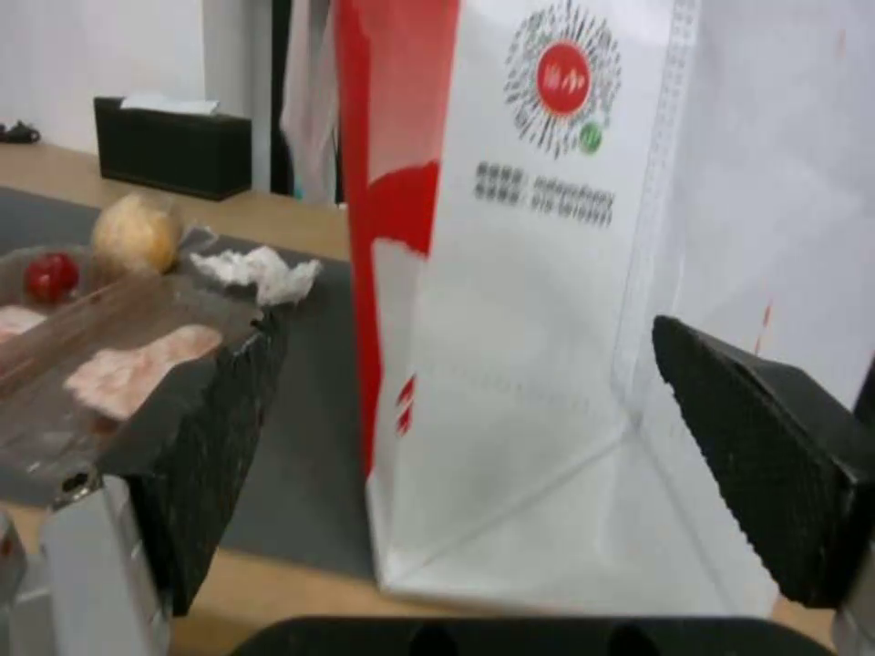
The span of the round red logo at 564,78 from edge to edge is 2.0 centimeters.
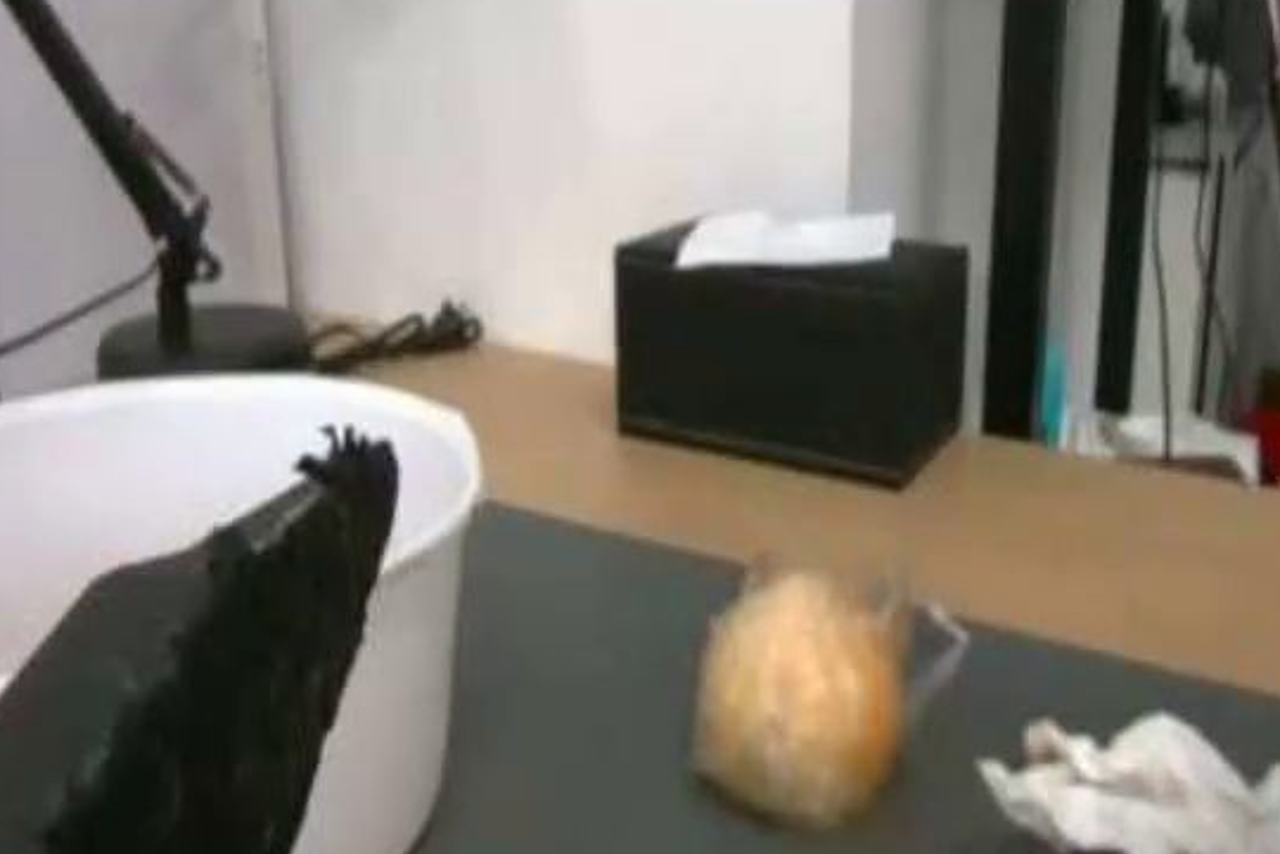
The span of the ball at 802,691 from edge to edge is 7.5 centimeters.
